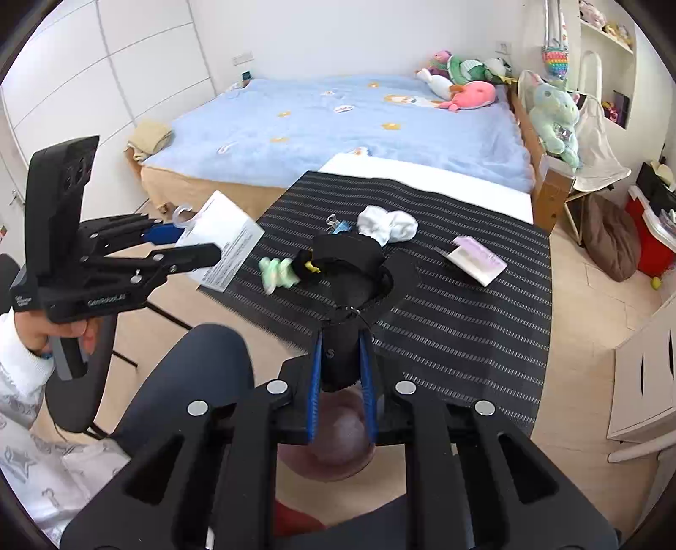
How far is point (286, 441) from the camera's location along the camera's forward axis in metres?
0.063

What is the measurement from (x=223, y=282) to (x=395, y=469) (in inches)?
25.13

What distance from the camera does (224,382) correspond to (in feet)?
1.054

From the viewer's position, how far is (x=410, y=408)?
0.067m

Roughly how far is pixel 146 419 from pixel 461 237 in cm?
47.0

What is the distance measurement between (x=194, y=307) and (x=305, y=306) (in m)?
0.861

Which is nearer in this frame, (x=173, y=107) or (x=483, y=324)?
(x=483, y=324)

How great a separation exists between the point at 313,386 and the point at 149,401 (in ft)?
1.095

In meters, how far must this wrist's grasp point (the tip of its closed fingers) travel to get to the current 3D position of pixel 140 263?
0.133

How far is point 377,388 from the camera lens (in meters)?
0.078

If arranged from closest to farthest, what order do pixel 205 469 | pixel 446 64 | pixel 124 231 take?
pixel 205 469 → pixel 124 231 → pixel 446 64

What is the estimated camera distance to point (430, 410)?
63 millimetres

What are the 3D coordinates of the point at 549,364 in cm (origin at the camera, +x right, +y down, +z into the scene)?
(67.1, 28.4, 58.2)

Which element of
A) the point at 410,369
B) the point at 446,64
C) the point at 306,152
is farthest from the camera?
the point at 446,64

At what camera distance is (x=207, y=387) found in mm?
301

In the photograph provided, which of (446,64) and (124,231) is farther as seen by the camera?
(446,64)

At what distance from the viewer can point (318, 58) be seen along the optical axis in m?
1.298

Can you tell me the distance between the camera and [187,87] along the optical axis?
60.34 inches

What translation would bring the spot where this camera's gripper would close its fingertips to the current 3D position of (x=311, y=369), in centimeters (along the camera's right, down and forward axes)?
(-1.1, -0.2, -3.9)

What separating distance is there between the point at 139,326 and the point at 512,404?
129.9 centimetres

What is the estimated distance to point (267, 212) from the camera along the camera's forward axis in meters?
0.410

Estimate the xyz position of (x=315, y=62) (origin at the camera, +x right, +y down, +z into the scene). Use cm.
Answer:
(-15.4, -143.9, 133.8)

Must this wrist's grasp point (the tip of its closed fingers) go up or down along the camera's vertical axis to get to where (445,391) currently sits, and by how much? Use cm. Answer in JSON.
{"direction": "down", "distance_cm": 7.0}

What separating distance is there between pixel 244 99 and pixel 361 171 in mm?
1433

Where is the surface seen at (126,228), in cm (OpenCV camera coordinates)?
(-17.5, -3.8, 16.0)

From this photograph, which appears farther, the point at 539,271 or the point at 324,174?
the point at 324,174

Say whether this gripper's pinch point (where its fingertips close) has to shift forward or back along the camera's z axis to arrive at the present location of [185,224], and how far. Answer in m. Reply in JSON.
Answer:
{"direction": "forward", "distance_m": 0.042}
